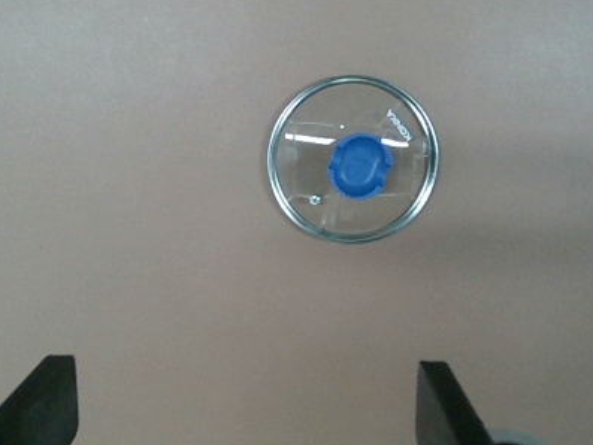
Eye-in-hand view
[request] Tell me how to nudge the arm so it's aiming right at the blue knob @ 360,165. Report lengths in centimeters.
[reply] right by 8.1 cm / up by 3.8 cm
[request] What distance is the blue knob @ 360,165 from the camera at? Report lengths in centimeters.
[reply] 54.1 cm
